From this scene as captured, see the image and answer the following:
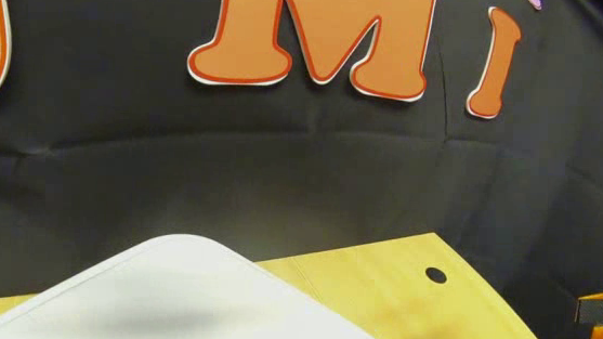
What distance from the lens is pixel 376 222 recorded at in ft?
2.50

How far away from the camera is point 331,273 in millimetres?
700

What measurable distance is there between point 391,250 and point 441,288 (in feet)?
0.55

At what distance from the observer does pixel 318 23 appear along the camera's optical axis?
0.40 metres

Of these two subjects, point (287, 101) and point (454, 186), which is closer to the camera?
point (287, 101)

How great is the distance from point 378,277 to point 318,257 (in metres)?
0.14

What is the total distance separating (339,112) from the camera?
50.5 centimetres

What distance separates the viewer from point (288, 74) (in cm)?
42.5

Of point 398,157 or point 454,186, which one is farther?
point 454,186

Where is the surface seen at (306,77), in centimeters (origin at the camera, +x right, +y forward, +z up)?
(1.5, 44.2, 13.6)

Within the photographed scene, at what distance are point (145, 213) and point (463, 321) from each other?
679 mm

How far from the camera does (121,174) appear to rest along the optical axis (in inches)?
15.56

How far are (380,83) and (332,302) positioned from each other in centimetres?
44.3

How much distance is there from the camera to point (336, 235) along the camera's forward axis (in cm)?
72.1

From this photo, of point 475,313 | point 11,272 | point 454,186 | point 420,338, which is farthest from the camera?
point 454,186

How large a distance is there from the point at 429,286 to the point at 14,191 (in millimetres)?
816

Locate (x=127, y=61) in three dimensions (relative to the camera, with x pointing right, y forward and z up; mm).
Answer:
(-164, 318, 140)

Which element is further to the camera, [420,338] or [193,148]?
[420,338]

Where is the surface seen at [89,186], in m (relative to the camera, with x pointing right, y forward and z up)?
(-0.262, 0.380, -0.013)

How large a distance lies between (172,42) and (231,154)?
188 mm

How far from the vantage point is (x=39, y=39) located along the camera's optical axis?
0.834ft

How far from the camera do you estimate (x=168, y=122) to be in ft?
1.27

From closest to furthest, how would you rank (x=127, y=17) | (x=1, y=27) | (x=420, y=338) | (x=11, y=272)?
(x=1, y=27) < (x=127, y=17) < (x=11, y=272) < (x=420, y=338)
